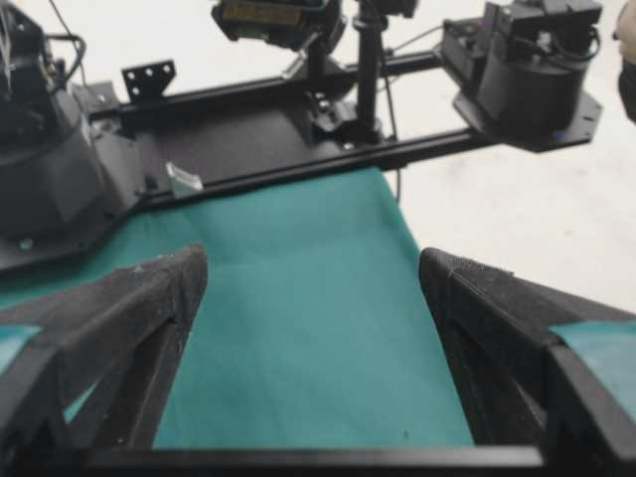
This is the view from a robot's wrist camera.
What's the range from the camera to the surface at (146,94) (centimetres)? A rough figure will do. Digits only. 76
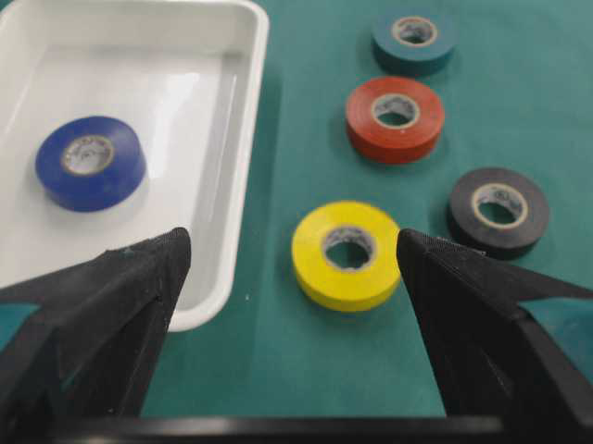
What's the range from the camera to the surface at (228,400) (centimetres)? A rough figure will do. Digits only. 36
